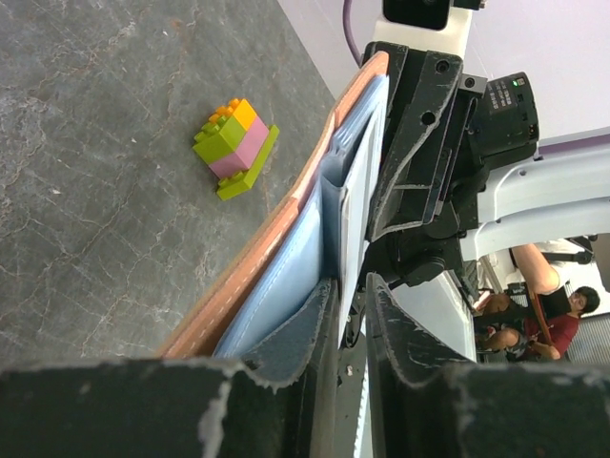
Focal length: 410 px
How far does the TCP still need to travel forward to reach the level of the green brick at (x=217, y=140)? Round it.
Around 0.19 m forward.
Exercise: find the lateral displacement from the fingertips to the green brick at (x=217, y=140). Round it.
Roughly 0.11 m left.
